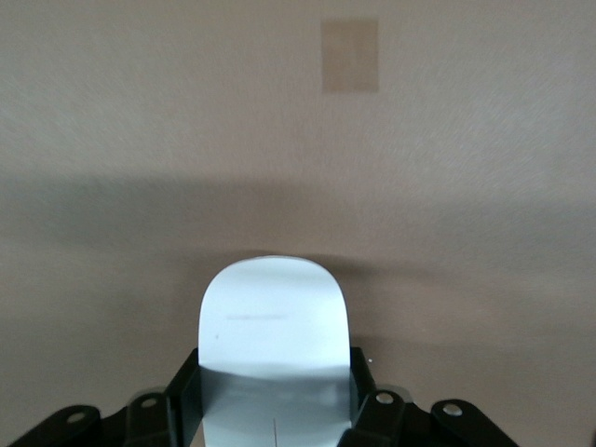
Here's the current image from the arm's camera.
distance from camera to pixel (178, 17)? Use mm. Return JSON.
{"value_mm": 150}
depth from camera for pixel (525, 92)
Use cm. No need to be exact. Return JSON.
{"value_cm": 15}
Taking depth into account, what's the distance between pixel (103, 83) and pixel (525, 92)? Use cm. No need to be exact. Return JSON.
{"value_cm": 18}
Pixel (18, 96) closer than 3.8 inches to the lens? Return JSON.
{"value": false}
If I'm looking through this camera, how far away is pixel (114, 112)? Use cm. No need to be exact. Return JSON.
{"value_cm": 16}
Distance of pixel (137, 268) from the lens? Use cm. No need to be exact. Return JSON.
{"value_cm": 17}
